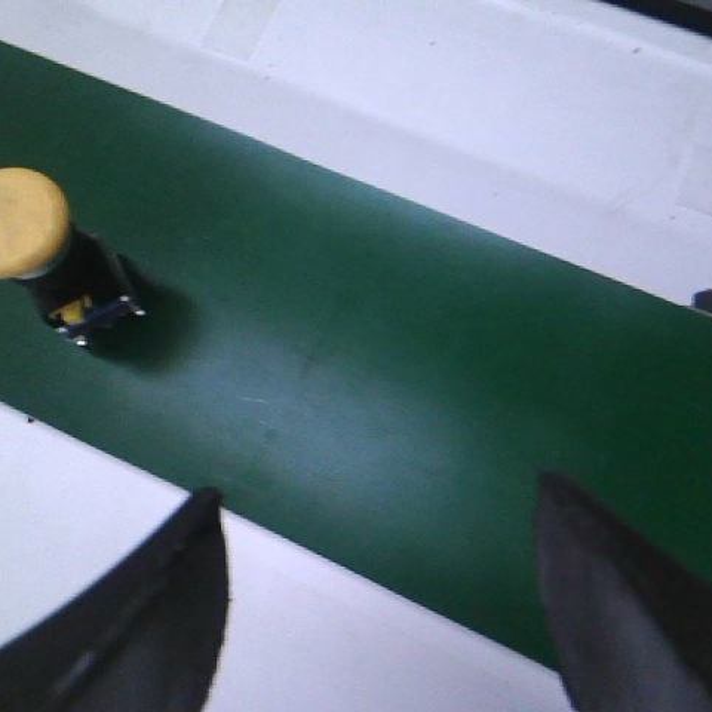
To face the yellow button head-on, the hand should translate 5 inches to the left and 1 inch up.
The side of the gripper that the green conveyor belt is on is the left.
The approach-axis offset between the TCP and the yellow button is 5 inches.
